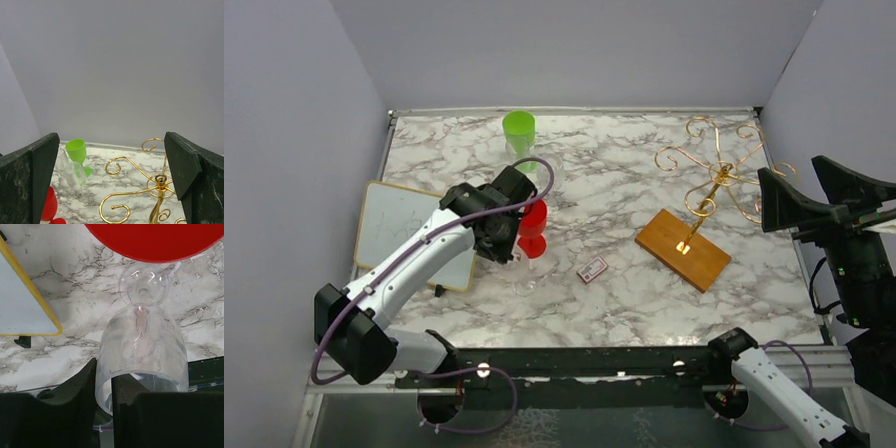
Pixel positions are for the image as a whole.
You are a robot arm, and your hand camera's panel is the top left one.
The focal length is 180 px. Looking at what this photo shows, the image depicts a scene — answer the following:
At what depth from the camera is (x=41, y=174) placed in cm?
11.6

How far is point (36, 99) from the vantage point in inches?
41.93

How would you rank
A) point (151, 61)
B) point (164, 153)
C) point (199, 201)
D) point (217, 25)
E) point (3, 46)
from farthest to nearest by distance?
point (3, 46) > point (164, 153) > point (151, 61) > point (217, 25) > point (199, 201)

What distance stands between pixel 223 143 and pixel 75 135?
769mm

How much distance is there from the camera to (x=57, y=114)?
106.2 centimetres

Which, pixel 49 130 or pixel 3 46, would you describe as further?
pixel 49 130

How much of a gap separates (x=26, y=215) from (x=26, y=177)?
0.020m

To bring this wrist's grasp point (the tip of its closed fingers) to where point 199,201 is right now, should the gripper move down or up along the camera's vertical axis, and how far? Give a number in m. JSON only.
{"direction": "down", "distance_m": 0.024}

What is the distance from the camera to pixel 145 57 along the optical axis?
73.3cm

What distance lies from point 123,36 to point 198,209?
724 millimetres

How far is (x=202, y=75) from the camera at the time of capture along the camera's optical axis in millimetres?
685

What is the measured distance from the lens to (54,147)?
5.53 inches

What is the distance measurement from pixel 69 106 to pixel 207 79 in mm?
679

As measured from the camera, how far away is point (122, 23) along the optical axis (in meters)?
0.701

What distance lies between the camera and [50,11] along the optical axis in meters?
0.785

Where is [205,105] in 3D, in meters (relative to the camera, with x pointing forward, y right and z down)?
(0.735, 0.384, -0.026)

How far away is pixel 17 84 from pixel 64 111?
0.992ft

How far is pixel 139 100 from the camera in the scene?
0.832 meters

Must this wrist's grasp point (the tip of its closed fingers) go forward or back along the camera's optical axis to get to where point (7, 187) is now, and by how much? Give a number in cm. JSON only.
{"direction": "back", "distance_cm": 6.8}

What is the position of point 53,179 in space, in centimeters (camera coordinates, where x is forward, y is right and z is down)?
(85.8, -27.3, 31.3)

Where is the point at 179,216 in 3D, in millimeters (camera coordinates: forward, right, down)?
(596, 226, 348)

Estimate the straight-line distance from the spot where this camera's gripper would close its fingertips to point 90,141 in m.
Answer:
0.945

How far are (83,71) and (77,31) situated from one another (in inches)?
6.85

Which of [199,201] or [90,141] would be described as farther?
[90,141]

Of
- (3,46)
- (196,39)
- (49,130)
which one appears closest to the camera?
(196,39)

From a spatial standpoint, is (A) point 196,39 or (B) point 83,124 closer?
(A) point 196,39

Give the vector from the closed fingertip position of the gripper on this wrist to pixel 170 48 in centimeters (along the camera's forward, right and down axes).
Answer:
(53.2, 22.3, -25.9)
